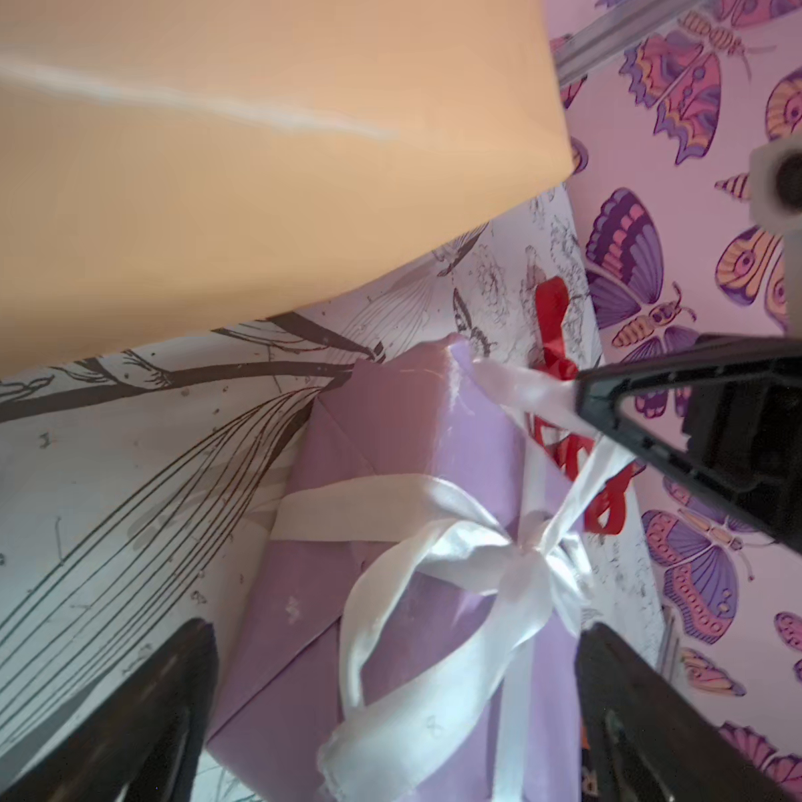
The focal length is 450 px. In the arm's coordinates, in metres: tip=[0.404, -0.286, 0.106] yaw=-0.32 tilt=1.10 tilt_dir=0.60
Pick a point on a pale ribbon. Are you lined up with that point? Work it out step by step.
Pale ribbon: pixel (396, 736)
Where the gripper would land if lowered vertically: (188, 613)
Gap right in the image ≈ 0.009 m
Gap up in the image ≈ -0.019 m
Image right, in the arm's axes = (cos(yaw), sin(yaw)) = (cos(-0.32), sin(-0.32)) = (0.949, -0.315)
Image up, in the arm's axes = (-sin(yaw), cos(yaw)) = (0.315, 0.949)
Move = gap right × image right + gap up × image up = 0.009 × (0.949, -0.315) + (-0.019) × (0.315, 0.949) = (0.003, -0.021) m
Goal = tip + move = (0.404, -0.286) + (0.003, -0.021) = (0.407, -0.307) m
Distance to move = √(0.003² + (-0.021)²) = 0.021 m
Lined up (within 0.02 m)? 0.021 ≥ 0.02, so no
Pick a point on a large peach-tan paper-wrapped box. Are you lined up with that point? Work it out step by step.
Large peach-tan paper-wrapped box: pixel (67, 179)
Where the gripper would land if lowered vertically: (188, 613)
Gap right in the image ≈ -0.075 m
Gap up in the image ≈ 0.054 m
Image right, in the arm's axes = (cos(yaw), sin(yaw)) = (cos(-0.32), sin(-0.32)) = (0.949, -0.315)
Image up, in the arm's axes = (-sin(yaw), cos(yaw)) = (0.315, 0.949)
Move = gap right × image right + gap up × image up = -0.075 × (0.949, -0.315) + 0.054 × (0.315, 0.949) = (-0.054, 0.075) m
Goal = tip + move = (0.404, -0.286) + (-0.054, 0.075) = (0.350, -0.211) m
Distance to move = √((-0.054)² + 0.075²) = 0.092 m
Lined up (within 0.02 m)? 0.092 ≥ 0.02, so no
